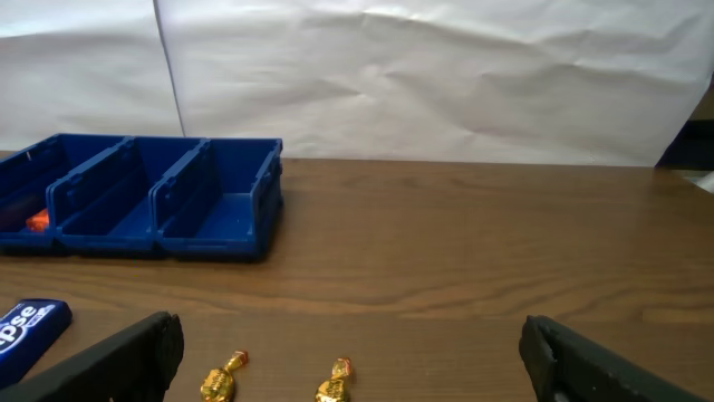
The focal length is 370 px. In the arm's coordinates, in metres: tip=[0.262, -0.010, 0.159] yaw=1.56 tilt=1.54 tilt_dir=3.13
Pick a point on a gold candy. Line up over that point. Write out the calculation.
Gold candy: pixel (219, 383)
Going straight down, the gripper lands: below the image
Offset right in the image ~ -0.095 m
Offset up in the image ~ 0.085 m
Image right, in the arm's axes = (cos(yaw), sin(yaw)) = (cos(1.56), sin(1.56)) = (0.011, 1.000)
Image up, in the arm's axes = (-sin(yaw), cos(yaw)) = (-1.000, 0.011)
Move = offset right * image right + offset up * image up = -0.095 * (0.011, 1.000) + 0.085 * (-1.000, 0.011) = (-0.086, -0.094) m
New position = tip + move = (0.262, -0.010) + (-0.086, -0.094) = (0.176, -0.104) m
Distance to move = sqrt((-0.086)**2 + (-0.094)**2) = 0.127 m
Lined up before moving (within 0.02 m)? 0.127 >= 0.02, so no
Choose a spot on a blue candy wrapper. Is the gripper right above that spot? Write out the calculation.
Blue candy wrapper: pixel (38, 318)
Going straight down, the gripper lands: below the image
Offset right in the image ~ -0.246 m
Offset up in the image ~ 0.123 m
Image right, in the arm's axes = (cos(yaw), sin(yaw)) = (cos(1.56), sin(1.56)) = (0.011, 1.000)
Image up, in the arm's axes = (-sin(yaw), cos(yaw)) = (-1.000, 0.011)
Move = offset right * image right + offset up * image up = -0.246 * (0.011, 1.000) + 0.123 * (-1.000, 0.011) = (-0.126, -0.245) m
New position = tip + move = (0.262, -0.010) + (-0.126, -0.245) = (0.136, -0.255) m
Distance to move = sqrt((-0.126)**2 + (-0.245)**2) = 0.276 m
Lined up (within 0.02 m)? 0.276 >= 0.02, so no
